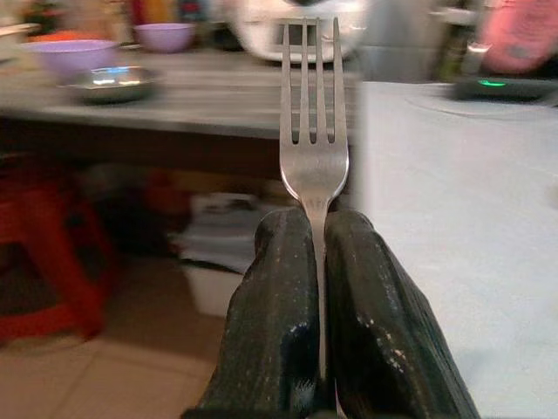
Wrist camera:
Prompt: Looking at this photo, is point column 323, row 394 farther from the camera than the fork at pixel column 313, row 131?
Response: No.

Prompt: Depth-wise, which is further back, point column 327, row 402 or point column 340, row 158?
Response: Between point column 327, row 402 and point column 340, row 158, the more distant from the lens is point column 340, row 158.

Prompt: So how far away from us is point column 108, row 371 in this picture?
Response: The depth of point column 108, row 371 is 926 millimetres.

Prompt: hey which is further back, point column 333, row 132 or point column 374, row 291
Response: Out of point column 333, row 132 and point column 374, row 291, the one further from the camera is point column 333, row 132.

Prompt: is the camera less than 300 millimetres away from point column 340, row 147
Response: Yes.

